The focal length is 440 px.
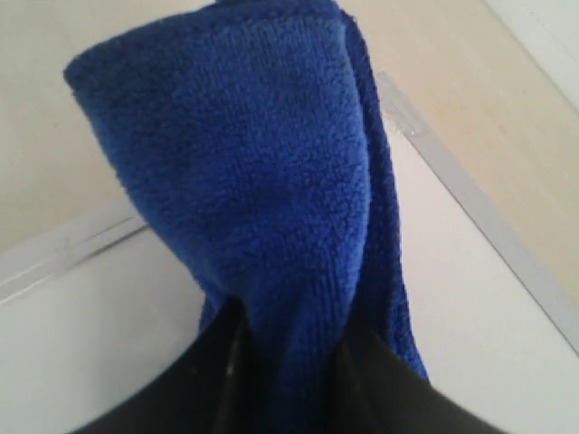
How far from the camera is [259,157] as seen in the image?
0.309ft

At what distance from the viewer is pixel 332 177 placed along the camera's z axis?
0.096 metres

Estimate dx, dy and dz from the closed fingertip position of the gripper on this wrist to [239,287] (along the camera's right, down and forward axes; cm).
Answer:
(-1.0, -1.3, -2.6)

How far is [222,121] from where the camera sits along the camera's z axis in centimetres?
9.3

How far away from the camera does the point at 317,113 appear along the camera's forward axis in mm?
96

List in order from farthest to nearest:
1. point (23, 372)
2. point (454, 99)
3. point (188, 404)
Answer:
point (454, 99) → point (23, 372) → point (188, 404)

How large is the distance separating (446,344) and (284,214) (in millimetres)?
119

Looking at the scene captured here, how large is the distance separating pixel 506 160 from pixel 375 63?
8.3cm

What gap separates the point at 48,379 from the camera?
0.134m

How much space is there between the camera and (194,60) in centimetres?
9.2

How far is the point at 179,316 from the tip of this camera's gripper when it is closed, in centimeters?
4.8

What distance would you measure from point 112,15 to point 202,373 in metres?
0.170

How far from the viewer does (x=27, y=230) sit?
0.149m

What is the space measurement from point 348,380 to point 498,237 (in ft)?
0.534

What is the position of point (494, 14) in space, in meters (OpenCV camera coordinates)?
(0.118, -0.105, 0.258)

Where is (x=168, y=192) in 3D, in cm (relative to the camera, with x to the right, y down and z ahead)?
(-2.5, -0.1, 9.4)

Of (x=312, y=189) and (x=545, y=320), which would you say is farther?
(x=545, y=320)

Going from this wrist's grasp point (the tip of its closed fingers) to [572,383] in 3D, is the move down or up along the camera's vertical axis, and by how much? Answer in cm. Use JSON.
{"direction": "down", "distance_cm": 4.6}

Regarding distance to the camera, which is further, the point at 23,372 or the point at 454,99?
the point at 454,99

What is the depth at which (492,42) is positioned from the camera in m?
0.260

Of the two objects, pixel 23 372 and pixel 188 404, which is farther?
pixel 23 372

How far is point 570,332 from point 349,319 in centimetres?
15.9

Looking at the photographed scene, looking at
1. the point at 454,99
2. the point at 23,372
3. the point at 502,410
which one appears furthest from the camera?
the point at 454,99

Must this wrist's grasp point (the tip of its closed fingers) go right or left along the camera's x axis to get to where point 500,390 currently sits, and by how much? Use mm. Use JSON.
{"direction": "right", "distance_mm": 84}

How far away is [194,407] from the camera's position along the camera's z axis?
6.2 centimetres

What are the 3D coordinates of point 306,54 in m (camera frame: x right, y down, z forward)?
(0.004, -0.031, 0.095)

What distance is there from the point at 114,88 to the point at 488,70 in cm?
22.1
